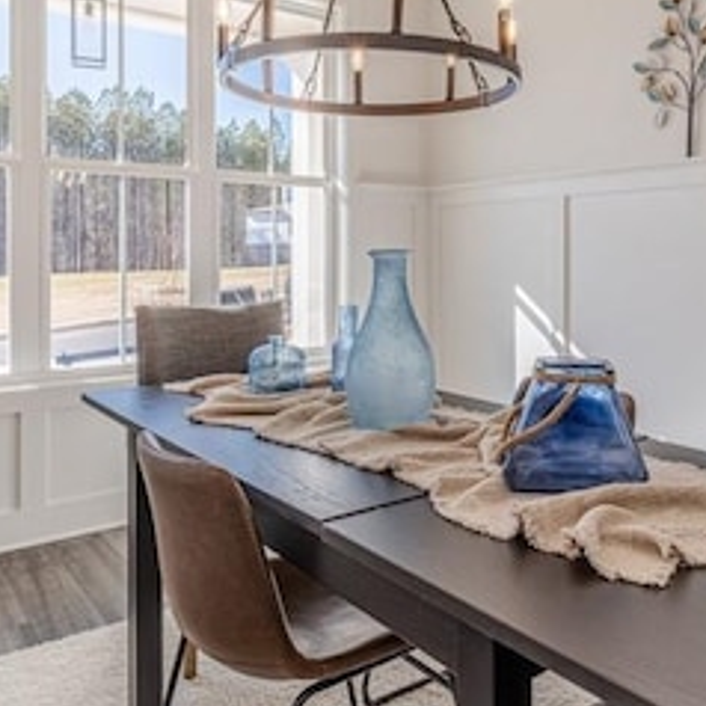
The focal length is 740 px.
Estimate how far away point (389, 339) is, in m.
1.626
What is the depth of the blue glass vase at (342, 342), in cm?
193.8
